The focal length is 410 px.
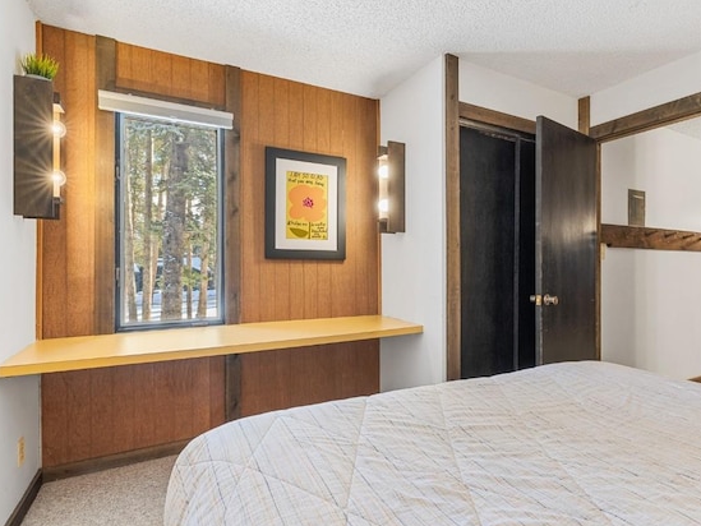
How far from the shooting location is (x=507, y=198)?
3.13 m

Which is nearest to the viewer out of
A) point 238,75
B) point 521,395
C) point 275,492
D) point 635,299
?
point 275,492

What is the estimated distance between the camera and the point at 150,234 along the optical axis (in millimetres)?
2633

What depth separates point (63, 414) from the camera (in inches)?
94.6

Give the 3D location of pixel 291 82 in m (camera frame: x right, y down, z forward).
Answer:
(-0.41, -1.28, 2.95)

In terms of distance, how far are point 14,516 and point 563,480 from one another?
2.28m

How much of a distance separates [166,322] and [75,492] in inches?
37.7

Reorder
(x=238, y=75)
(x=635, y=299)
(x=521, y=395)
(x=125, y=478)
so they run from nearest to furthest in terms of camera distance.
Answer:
(x=521, y=395) < (x=125, y=478) < (x=238, y=75) < (x=635, y=299)

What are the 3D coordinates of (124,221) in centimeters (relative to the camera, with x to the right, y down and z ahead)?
(-135, -25, 256)

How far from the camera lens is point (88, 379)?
8.04ft

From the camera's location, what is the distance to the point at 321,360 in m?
3.04

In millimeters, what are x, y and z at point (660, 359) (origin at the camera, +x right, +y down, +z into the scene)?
(2797, 867, 3580)

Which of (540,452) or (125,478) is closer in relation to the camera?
(540,452)

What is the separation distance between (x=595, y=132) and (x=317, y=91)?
2146 mm

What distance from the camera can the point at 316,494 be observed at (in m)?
0.86

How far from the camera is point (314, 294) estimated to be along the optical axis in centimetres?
306

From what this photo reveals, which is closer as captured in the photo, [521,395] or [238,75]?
[521,395]

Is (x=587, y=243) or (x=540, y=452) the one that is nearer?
(x=540, y=452)

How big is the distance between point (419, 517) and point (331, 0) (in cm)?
218

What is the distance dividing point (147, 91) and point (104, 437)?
2059 millimetres

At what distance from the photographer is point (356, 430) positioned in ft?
3.80

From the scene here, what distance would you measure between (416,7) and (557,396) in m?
1.93

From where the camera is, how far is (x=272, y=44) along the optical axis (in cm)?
247
